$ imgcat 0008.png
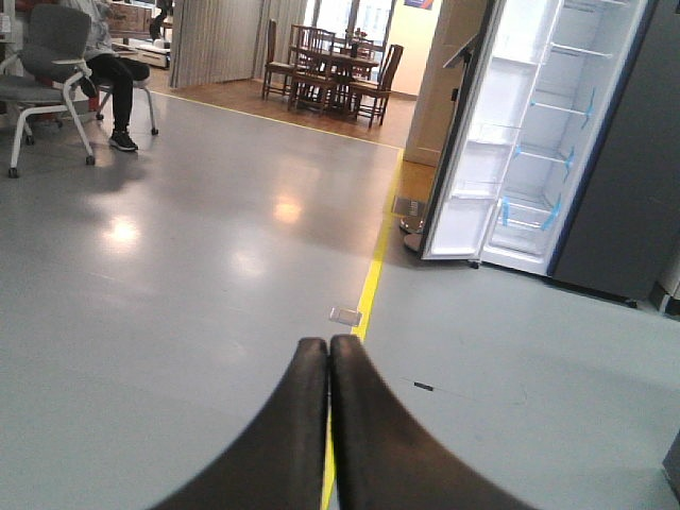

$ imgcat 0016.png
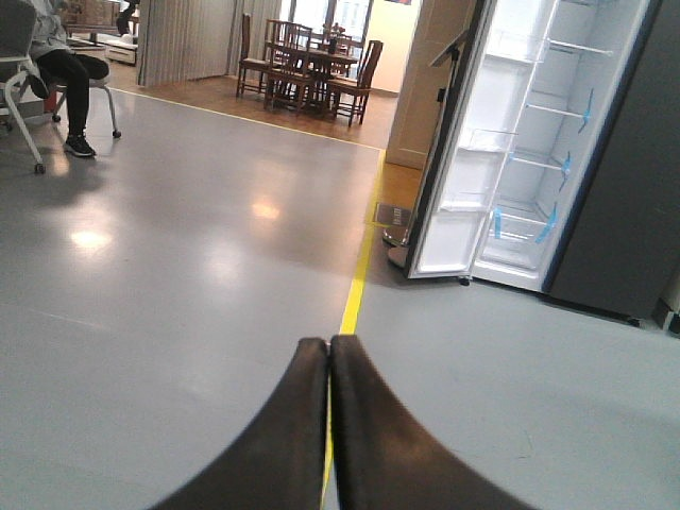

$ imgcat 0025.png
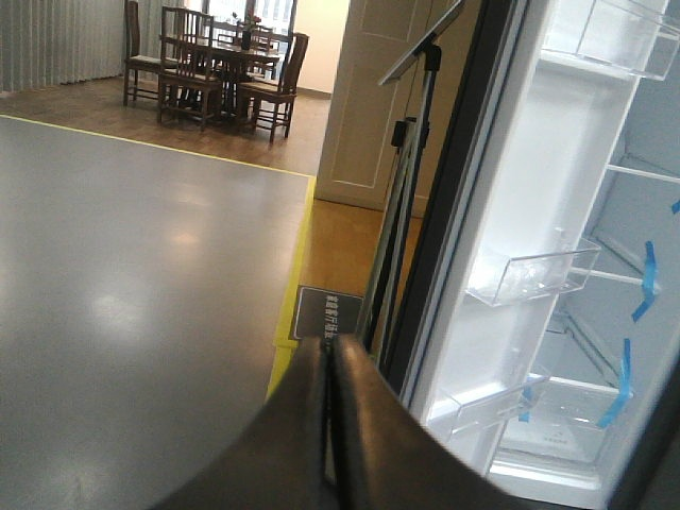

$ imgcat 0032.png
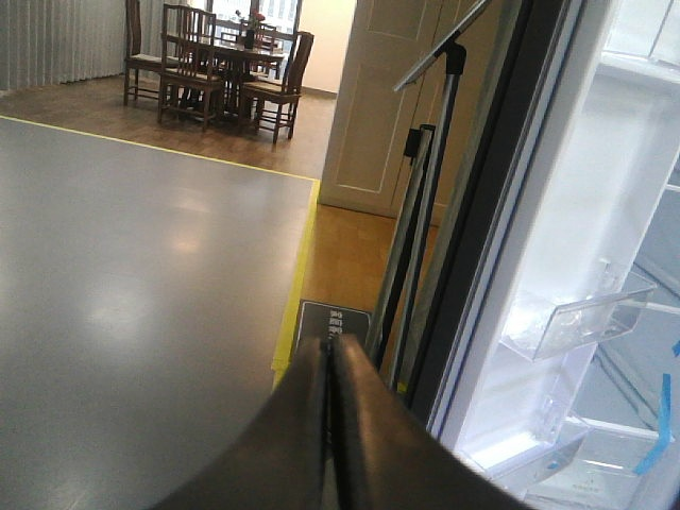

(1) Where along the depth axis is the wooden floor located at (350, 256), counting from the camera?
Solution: 9.1 ft
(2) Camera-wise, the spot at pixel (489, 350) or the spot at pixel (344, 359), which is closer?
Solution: The spot at pixel (344, 359)
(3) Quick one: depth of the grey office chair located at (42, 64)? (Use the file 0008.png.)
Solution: 9.6 ft
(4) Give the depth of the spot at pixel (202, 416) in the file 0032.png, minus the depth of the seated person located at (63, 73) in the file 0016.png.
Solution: -5.8 ft
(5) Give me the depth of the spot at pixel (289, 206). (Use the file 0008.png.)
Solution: 10.5 ft
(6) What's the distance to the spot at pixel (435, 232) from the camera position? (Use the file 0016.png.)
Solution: 7.6 ft
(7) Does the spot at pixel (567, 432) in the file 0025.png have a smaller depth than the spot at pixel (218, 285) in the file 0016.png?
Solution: Yep
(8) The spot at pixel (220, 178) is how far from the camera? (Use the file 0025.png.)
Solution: 12.1 ft
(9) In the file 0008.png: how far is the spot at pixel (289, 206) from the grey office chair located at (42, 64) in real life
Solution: 5.1 ft
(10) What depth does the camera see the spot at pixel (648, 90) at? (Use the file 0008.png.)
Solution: 7.8 ft
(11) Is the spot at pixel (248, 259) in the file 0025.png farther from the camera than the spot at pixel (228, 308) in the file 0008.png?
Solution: Yep
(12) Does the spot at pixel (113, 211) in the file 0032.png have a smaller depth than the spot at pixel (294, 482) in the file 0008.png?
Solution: Nope
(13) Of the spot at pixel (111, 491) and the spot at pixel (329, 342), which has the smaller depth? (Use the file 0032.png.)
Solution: The spot at pixel (329, 342)
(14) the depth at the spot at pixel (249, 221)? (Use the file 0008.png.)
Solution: 9.3 ft
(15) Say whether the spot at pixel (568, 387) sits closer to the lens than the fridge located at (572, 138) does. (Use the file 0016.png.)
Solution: Yep
